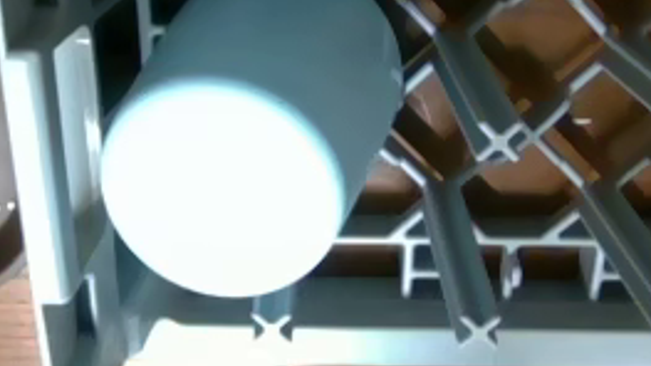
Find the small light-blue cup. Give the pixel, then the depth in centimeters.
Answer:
[236, 139], 17.1 centimeters

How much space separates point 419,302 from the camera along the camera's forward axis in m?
0.29

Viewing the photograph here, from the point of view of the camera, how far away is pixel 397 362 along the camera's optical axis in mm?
292

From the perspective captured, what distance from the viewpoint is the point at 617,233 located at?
0.25 meters

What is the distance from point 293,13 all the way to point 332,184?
0.172 ft

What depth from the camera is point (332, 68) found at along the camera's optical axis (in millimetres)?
193

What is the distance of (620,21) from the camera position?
264 millimetres

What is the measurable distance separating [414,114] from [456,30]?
3.7cm

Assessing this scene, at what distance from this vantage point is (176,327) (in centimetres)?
29.4

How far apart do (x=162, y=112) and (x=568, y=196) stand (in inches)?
6.72

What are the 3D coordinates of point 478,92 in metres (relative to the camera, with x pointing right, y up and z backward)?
(0.038, 0.023, -0.202)

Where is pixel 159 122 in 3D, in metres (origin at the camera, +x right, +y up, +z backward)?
(-0.036, 0.013, -0.172)

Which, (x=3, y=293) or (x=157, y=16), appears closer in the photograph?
(x=157, y=16)

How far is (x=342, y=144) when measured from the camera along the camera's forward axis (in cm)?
18.0

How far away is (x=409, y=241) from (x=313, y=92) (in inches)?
4.68

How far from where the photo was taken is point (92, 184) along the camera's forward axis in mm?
209

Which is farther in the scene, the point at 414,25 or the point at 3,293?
the point at 3,293

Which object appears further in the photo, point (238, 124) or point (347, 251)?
point (347, 251)
